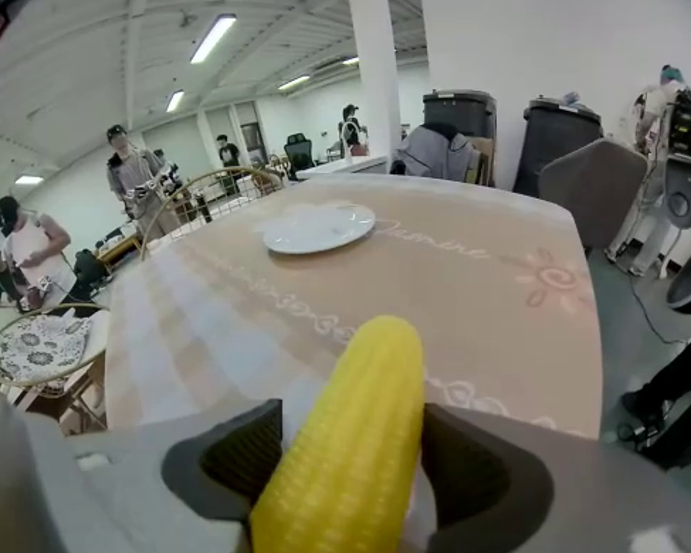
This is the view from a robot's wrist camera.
Using depth, how far is the beige checked tablecloth at (484,297) from the white plate at (317,233)?
[A] 0.10 m [B] 0.21 m [C] 0.05 m [D] 0.44 m
Answer: [B]
Using depth, how far is pixel (294,281) from pixel (422,255)?
[A] 0.13 m [B] 0.08 m
Answer: [A]
Using depth, how far is pixel (297,219) from pixel (361,322)?
[A] 0.23 m [B] 0.12 m
Answer: [A]
